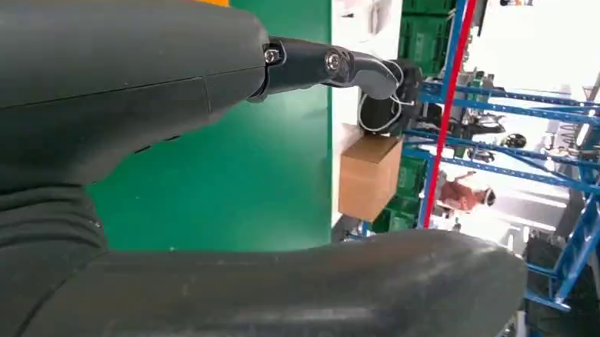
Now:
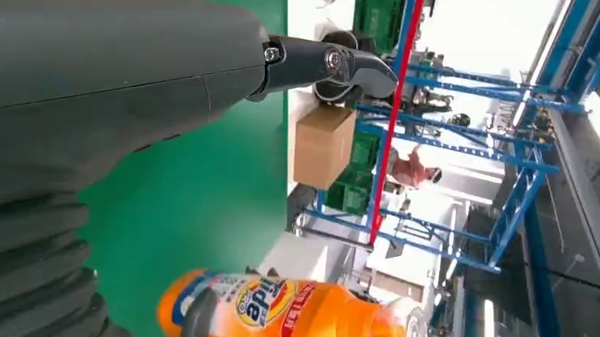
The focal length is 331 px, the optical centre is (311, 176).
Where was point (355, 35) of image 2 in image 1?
[399, 64]
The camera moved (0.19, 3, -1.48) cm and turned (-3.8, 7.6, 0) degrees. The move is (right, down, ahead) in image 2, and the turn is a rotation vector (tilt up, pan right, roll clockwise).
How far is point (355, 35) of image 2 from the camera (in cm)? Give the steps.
In image 1: (399, 64)
Lens distortion: small
Corrected for the turn = (399, 64) rotated by (3.8, -7.6, 0) degrees = (355, 42)
Disparity in y = 42 − 35 = 7 px, too small to triangulate
Depth ≈ 103.2 cm
